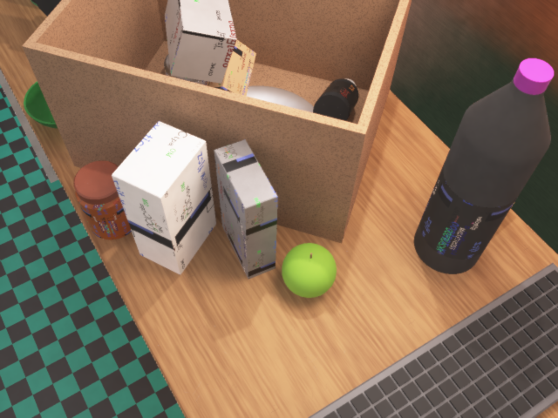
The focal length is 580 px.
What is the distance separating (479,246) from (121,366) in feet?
2.944

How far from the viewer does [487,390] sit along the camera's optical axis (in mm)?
656

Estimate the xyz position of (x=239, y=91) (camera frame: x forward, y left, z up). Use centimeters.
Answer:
(80.7, 5.5, 16.4)

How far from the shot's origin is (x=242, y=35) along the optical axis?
36.55 inches

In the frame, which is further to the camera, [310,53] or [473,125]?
[310,53]

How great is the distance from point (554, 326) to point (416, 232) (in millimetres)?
201

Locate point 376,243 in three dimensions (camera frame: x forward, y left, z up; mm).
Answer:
(781, -130, -46)

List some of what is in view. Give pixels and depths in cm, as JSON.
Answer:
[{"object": "box", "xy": [200, 38], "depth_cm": 70.9}, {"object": "bottle", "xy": [337, 99], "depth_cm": 80.5}]

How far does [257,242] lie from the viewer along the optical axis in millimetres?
680

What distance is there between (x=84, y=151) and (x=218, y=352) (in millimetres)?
336

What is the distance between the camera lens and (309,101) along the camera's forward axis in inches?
36.24

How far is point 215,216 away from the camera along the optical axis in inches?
31.47

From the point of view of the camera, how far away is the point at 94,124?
74.1cm

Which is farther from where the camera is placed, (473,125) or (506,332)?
(506,332)

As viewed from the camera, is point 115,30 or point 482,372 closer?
point 482,372

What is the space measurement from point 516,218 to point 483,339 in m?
0.204

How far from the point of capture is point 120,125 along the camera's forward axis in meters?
0.724

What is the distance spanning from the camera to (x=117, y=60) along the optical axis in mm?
856
